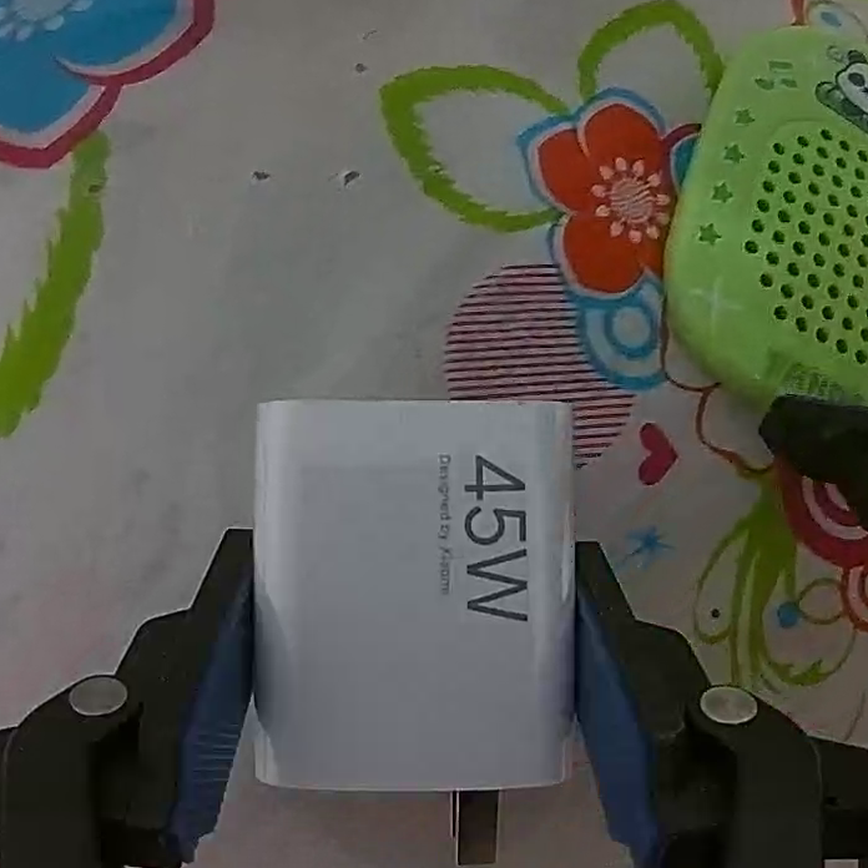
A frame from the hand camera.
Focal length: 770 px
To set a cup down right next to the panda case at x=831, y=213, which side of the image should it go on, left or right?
right
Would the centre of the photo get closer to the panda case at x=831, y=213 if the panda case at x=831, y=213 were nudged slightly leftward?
yes
